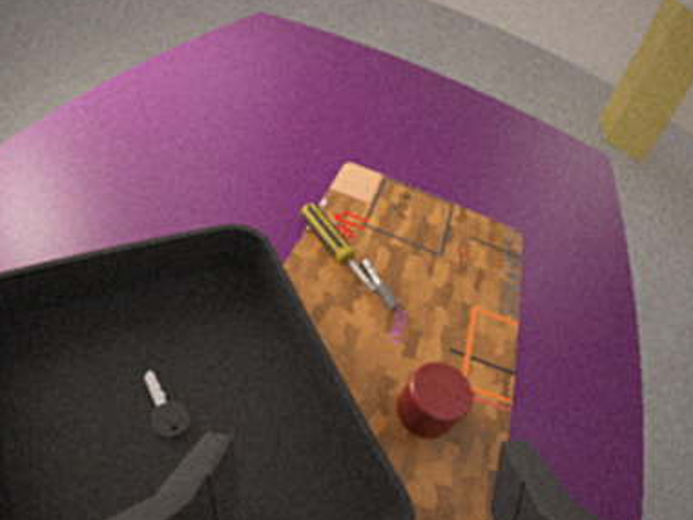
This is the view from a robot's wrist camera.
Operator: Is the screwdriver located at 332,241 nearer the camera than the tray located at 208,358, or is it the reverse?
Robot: tray
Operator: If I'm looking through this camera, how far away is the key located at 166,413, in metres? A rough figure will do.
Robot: 0.28
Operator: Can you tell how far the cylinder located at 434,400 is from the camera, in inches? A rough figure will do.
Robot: 12
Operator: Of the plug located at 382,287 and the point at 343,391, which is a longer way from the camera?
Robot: plug located at 382,287
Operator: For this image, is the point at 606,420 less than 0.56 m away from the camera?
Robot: Yep.
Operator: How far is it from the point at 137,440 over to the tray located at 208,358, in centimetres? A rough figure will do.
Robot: 8
